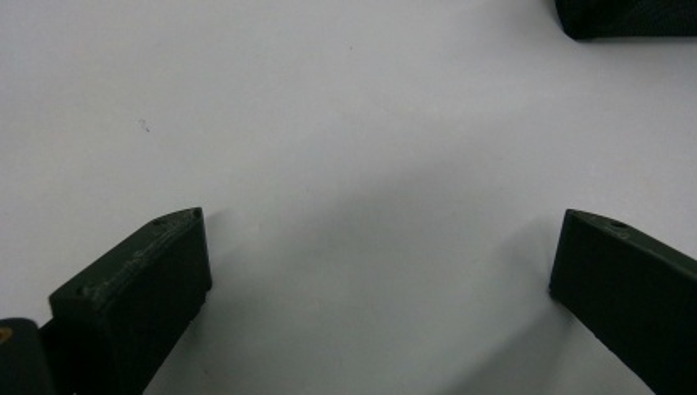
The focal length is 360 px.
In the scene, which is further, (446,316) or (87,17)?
(87,17)

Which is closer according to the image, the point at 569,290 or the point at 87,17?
the point at 569,290

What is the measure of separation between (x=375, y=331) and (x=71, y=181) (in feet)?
0.352

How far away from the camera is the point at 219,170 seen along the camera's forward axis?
0.116m

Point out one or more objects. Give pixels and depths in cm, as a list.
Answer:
- pouch (625, 18): 12.8 cm

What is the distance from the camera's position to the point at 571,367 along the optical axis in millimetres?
91

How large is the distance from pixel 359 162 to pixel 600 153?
0.080m

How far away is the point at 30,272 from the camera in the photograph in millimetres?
103

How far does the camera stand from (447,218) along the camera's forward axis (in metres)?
0.108

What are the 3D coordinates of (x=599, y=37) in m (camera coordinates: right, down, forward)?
(0.097, -0.062, 0.137)

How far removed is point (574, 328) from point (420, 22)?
0.397 ft

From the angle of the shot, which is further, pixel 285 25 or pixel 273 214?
pixel 285 25

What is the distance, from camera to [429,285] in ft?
0.328

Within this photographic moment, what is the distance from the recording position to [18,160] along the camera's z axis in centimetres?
11.9

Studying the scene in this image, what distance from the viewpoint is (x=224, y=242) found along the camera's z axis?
0.106 m

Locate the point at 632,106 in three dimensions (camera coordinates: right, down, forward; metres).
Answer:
(0.100, -0.032, 0.125)

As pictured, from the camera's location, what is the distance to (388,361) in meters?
0.092

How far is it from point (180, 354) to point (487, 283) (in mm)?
85
